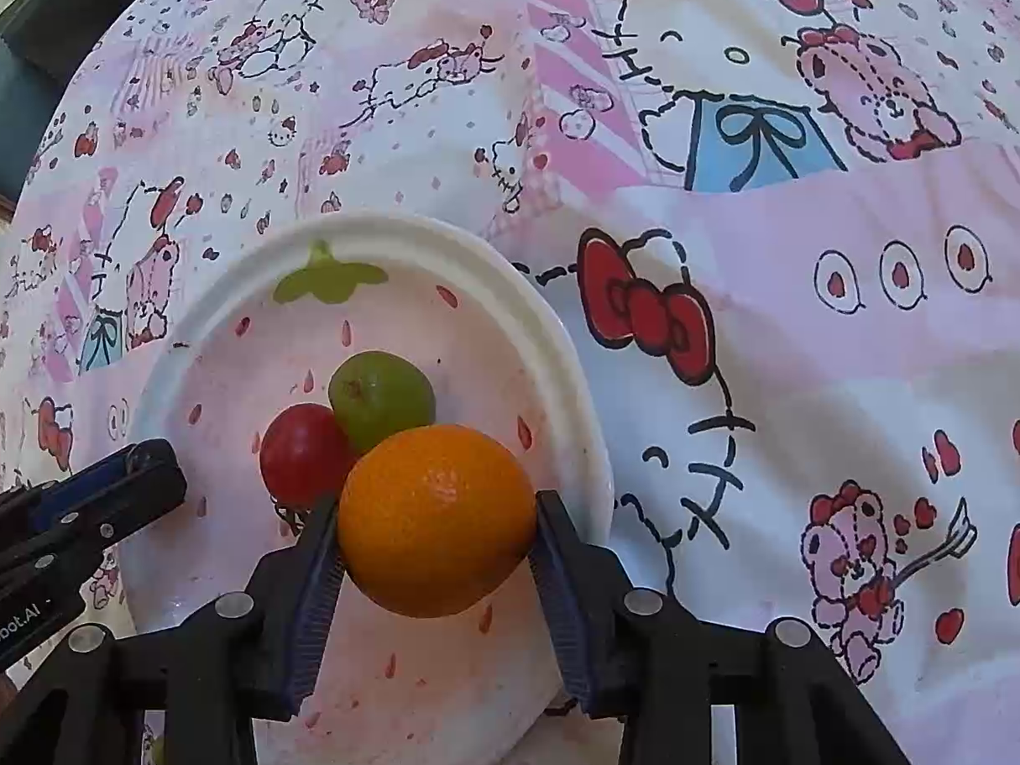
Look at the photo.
How wide is the orange citrus at (435, 505) from the gripper's point of view? Report lengths in millimeters. Number only.
Answer:
42
What is the depth value of the pink plate? Report lengths in millimeters. Number only.
Answer:
134
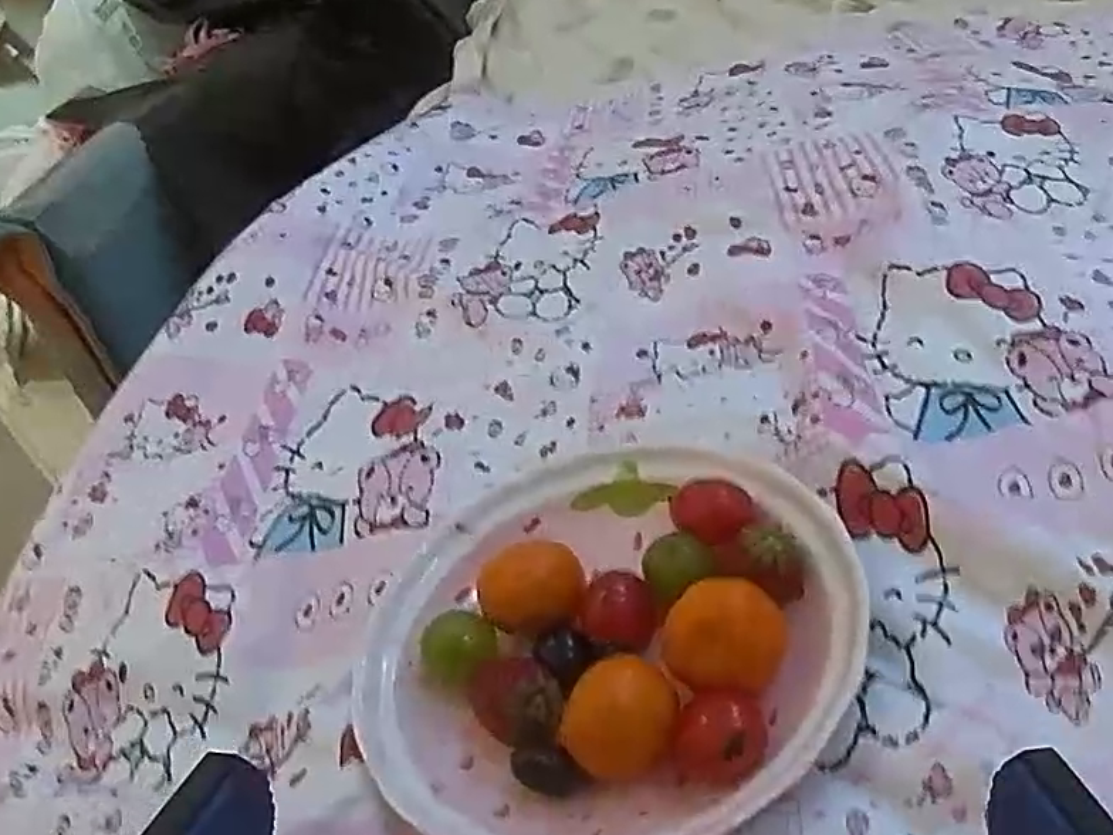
How wide is the large orange at (723, 632) from the gripper's point of view? Report lengths in millimeters. Number only.
Answer:
43
What is the depth value of the large orange at (723, 632)? Report lengths in millimeters. Number only.
Answer:
295
